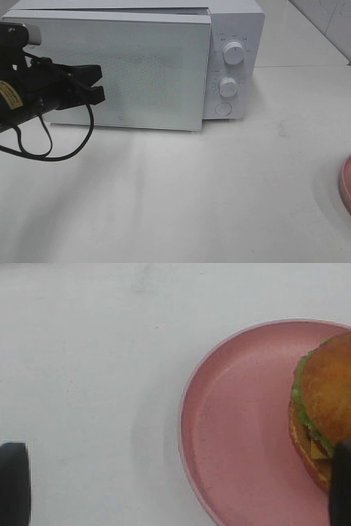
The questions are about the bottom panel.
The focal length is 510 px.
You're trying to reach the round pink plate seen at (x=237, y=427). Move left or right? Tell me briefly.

From what I can see, right.

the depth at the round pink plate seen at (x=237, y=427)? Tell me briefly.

Roughly 39.0 cm.

